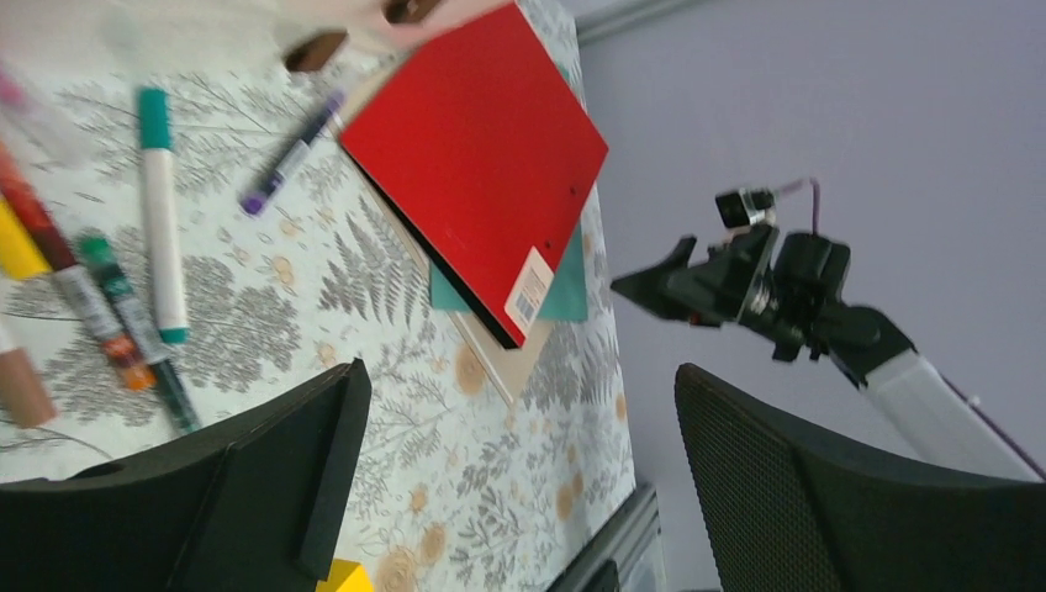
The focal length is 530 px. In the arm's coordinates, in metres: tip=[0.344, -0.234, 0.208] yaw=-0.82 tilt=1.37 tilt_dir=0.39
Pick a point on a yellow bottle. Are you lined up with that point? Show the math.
Yellow bottle: at (16, 268)
Where the gripper would land if lowered straight down: (157, 402)
Gap right in the picture ≈ -0.060 m
Gap up in the picture ≈ 0.045 m
Picture right, in the arm's axes = (cos(yaw), sin(yaw)) = (cos(-0.82), sin(-0.82)) = (0.682, -0.731)
Picture up, in the arm's axes = (-sin(yaw), cos(yaw)) = (0.731, 0.682)
Move = gap right × picture right + gap up × picture up = -0.060 × (0.682, -0.731) + 0.045 × (0.731, 0.682) = (-0.008, 0.075) m
Target = tip + move = (0.344, -0.234) + (-0.008, 0.075) = (0.336, -0.159) m
Length of the move = √((-0.008)² + 0.075²) = 0.075 m
Lined up (within 0.02 m)? 0.075 ≥ 0.02, so no
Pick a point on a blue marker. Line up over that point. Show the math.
Blue marker: at (255, 200)
Where the gripper would land if lowered straight down: (157, 402)
Gap right in the picture ≈ 0.027 m
Gap up in the picture ≈ 0.114 m
Picture right, in the arm's axes = (cos(yaw), sin(yaw)) = (cos(-0.82), sin(-0.82)) = (0.682, -0.731)
Picture up, in the arm's axes = (-sin(yaw), cos(yaw)) = (0.731, 0.682)
Move = gap right × picture right + gap up × picture up = 0.027 × (0.682, -0.731) + 0.114 × (0.731, 0.682) = (0.102, 0.058) m
Target = tip + move = (0.344, -0.234) + (0.102, 0.058) = (0.446, -0.176) m
Length of the move = √(0.102² + 0.058²) = 0.117 m
Lined up before the move (within 0.02 m)? 0.117 ≥ 0.02, so no
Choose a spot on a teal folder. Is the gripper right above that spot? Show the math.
Teal folder: at (564, 307)
Where the gripper would land if lowered straight down: (157, 402)
Gap right in the picture ≈ 0.374 m
Gap up in the picture ≈ 0.135 m
Picture right, in the arm's axes = (cos(yaw), sin(yaw)) = (cos(-0.82), sin(-0.82)) = (0.682, -0.731)
Picture up, in the arm's axes = (-sin(yaw), cos(yaw)) = (0.731, 0.682)
Move = gap right × picture right + gap up × picture up = 0.374 × (0.682, -0.731) + 0.135 × (0.731, 0.682) = (0.354, -0.181) m
Target = tip + move = (0.344, -0.234) + (0.354, -0.181) = (0.698, -0.415) m
Length of the move = √(0.354² + (-0.181)²) = 0.398 m
Lined up (within 0.02 m)? 0.398 ≥ 0.02, so no
